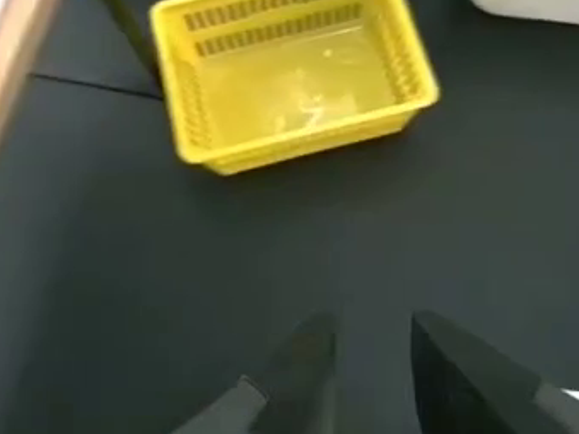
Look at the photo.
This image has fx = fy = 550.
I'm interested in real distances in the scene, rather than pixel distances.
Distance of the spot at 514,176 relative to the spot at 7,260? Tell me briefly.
Estimated: 34.4 cm.
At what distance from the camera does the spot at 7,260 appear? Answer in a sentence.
It's about 37.7 cm away.
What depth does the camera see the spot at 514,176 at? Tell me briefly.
Close to 36.6 cm.
